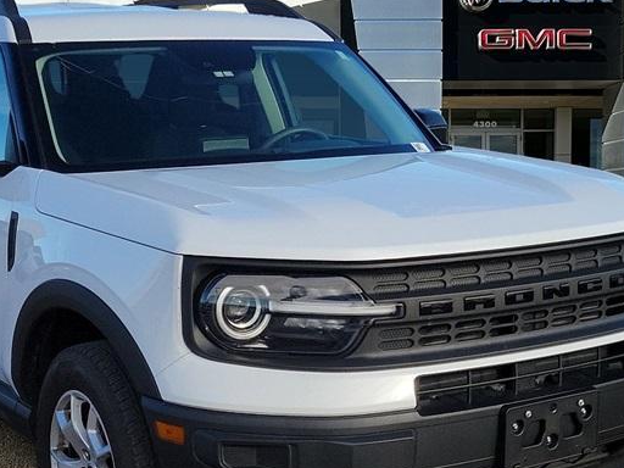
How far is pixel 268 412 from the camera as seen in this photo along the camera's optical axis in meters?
2.42

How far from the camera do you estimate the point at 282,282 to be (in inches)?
98.7

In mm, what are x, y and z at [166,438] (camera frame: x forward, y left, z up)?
(2537, 400, -561)

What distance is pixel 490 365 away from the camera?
257cm

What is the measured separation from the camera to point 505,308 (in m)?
2.66

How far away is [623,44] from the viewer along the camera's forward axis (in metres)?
15.6

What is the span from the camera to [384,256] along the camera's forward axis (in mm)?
2489

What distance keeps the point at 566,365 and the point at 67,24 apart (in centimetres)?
236

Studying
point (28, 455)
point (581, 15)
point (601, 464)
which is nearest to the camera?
point (601, 464)

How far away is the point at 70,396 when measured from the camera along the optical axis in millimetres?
3004

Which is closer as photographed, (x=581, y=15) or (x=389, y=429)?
(x=389, y=429)

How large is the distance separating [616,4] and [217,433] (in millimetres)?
14786

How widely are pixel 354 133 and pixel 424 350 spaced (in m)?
1.59

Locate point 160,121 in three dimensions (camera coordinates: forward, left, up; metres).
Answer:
(3.56, 0.57, 0.42)

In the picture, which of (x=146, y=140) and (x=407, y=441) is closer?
(x=407, y=441)

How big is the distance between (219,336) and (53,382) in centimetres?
82

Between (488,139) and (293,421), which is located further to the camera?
(488,139)

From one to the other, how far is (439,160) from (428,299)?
115 cm

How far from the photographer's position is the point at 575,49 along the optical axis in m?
15.7

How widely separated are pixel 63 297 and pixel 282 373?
895mm

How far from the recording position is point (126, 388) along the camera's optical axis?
2747 mm

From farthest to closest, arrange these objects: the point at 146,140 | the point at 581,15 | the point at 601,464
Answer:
the point at 581,15 → the point at 146,140 → the point at 601,464

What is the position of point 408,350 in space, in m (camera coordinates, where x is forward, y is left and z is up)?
(2.53, -0.26, -0.32)
